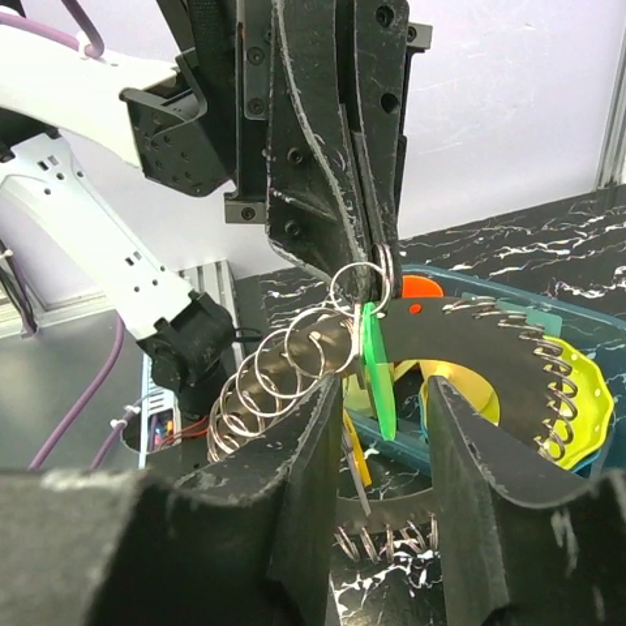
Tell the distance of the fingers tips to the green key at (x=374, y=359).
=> About 0.8 cm from the green key at (x=374, y=359).
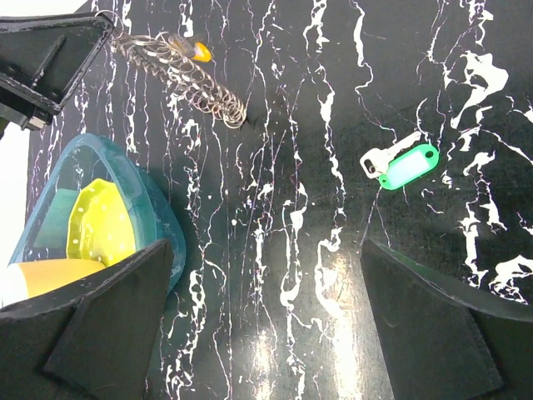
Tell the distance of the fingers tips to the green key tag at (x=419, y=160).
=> About 16.8 cm from the green key tag at (x=419, y=160).
